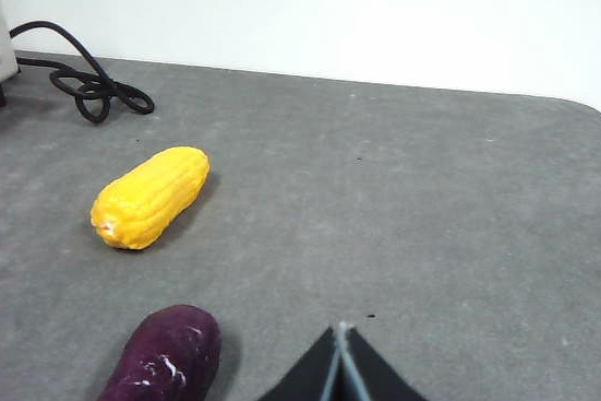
[request] Would cropping away the right half of this picture keep the yellow fruit at (137, 205) in view?
[reply] yes
[request] If the robot shifts sideways to the camera's right, does it go away from or toward the yellow fruit at (137, 205)?
[reply] away from
